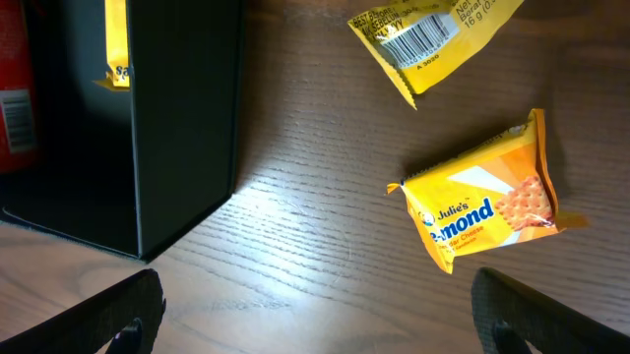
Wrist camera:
**Once the photo is flipped left to right, which side of the frame holds the yellow-orange snack packet at x=482, y=200, left or right?**
Left

**Are both of these false from the camera's view: 'the yellow-orange snack packet at x=482, y=200 is left of the gripper' and 'the gripper is right of the yellow-orange snack packet at x=482, y=200'?**
Yes

